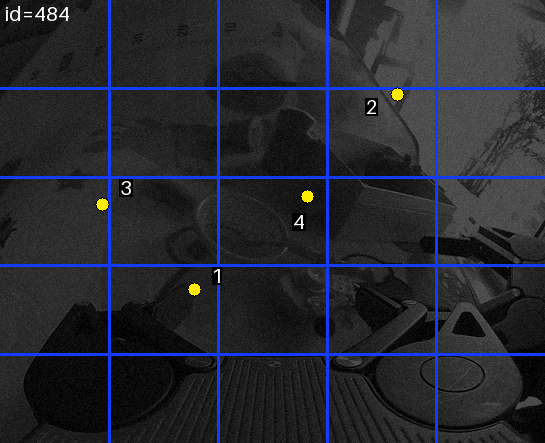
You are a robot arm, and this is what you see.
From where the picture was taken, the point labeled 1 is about 6.8 inches away.
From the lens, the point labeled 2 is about 92.8 inches away.
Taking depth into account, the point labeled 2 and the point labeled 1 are 119.7 inches apart.
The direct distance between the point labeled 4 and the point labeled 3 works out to 8.5 inches.
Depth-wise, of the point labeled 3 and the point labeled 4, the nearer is the point labeled 3.
